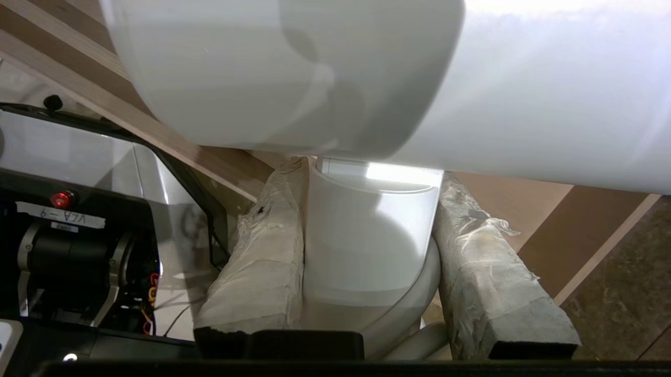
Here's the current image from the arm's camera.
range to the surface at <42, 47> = 34 cm
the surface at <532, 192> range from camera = 58 cm
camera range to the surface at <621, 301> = 54 cm
